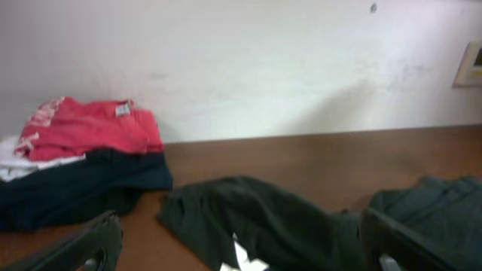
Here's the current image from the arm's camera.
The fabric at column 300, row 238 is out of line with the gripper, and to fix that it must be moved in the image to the left.
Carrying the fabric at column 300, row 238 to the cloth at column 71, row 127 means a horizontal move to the left in the frame.
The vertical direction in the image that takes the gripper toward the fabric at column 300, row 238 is down.
